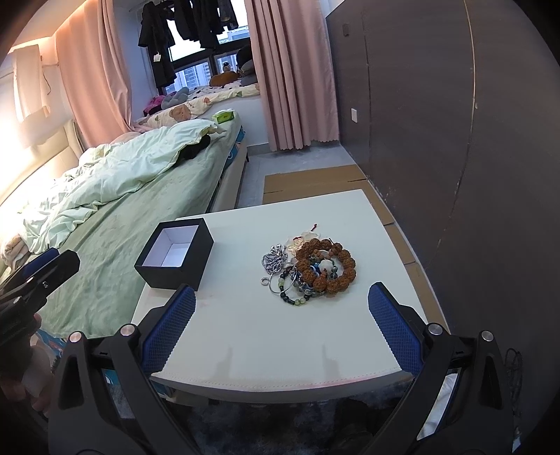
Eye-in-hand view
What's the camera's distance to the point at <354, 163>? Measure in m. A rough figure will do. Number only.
1.52

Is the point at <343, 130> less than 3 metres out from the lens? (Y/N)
Y.

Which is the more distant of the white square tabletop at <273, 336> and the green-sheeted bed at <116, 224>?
green-sheeted bed

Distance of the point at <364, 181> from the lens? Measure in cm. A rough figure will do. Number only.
130

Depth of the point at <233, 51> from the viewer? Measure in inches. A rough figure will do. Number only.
78

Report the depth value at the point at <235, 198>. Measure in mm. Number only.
1154

